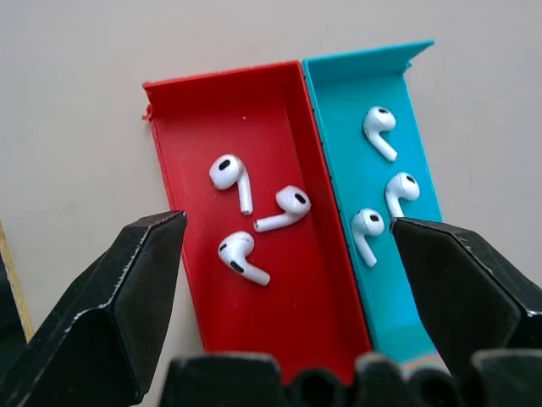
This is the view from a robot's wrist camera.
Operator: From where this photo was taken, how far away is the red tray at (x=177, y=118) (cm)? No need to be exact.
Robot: The camera is 17 cm from the red tray at (x=177, y=118).
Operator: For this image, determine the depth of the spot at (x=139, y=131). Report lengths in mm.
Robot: I'd say 169 mm.
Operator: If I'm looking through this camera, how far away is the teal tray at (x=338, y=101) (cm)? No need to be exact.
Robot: It's about 19 cm away.
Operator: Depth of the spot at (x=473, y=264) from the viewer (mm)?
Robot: 68 mm, roughly.
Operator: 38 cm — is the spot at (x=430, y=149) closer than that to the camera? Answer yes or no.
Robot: yes
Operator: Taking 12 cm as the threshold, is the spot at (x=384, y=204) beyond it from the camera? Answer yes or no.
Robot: yes
